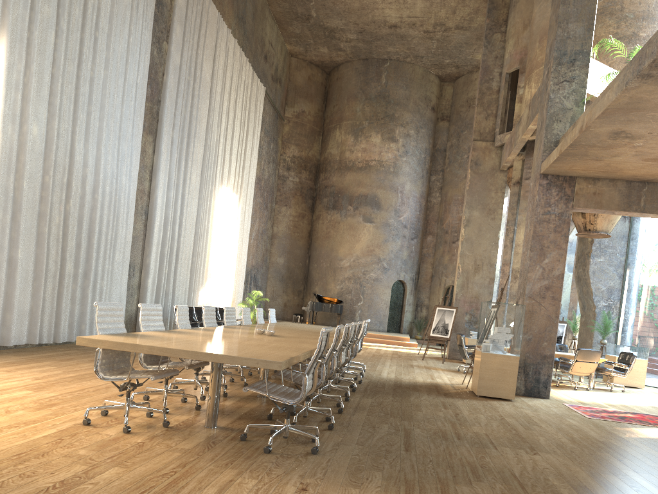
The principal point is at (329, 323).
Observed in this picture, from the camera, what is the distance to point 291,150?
24354 millimetres

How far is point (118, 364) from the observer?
494cm

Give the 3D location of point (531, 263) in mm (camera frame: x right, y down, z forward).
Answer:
(3502, -1039, 9785)

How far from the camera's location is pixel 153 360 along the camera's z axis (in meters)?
5.69

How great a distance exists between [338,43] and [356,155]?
4.34m

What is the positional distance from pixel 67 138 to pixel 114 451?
7.11 m

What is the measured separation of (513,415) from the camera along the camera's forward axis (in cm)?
763

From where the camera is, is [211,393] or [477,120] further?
[477,120]

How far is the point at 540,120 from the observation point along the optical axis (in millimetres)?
10138

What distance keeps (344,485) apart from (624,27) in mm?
12768

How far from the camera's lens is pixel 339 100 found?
24.2 m

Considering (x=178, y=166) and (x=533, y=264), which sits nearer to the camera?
(x=533, y=264)

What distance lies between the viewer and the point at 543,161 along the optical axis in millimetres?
9565

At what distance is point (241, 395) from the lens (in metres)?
6.88

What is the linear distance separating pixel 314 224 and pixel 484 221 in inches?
402

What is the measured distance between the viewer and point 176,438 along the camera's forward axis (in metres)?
4.57

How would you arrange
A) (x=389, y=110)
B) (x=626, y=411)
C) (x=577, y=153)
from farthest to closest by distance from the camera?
1. (x=389, y=110)
2. (x=626, y=411)
3. (x=577, y=153)

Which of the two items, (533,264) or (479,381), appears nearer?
(479,381)

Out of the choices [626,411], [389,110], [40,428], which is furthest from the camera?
[389,110]

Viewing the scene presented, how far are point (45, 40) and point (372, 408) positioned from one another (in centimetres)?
731

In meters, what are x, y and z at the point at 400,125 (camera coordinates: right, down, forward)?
(2.95, -8.21, 23.48)

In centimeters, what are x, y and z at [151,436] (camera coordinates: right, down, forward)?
(-143, 91, 455)

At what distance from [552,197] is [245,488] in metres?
8.21
